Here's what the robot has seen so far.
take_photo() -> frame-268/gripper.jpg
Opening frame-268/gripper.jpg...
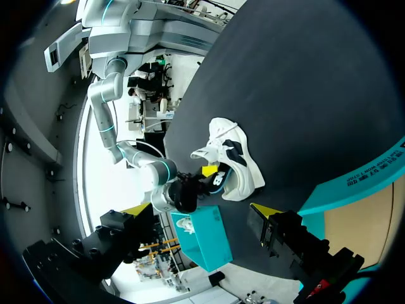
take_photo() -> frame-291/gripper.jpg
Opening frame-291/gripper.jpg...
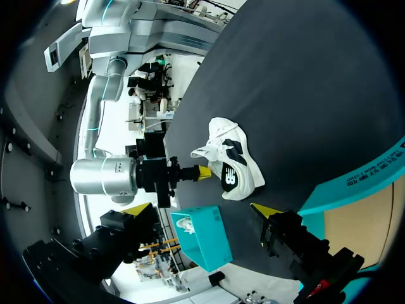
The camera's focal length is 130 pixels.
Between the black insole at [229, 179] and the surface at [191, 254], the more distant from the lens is the surface at [191, 254].
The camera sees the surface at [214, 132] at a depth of 40cm.
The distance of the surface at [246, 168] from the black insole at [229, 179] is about 6cm.
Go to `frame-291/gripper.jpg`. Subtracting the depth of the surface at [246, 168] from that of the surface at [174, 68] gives 273cm.
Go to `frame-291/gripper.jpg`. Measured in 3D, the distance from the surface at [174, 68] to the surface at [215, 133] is 362cm.
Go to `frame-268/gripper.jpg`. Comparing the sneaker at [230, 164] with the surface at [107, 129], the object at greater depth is the surface at [107, 129].
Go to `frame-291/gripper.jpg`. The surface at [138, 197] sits 281cm from the camera.
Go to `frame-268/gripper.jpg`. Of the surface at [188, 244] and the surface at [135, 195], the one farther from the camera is the surface at [135, 195].
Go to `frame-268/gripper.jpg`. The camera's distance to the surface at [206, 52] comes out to 75cm.
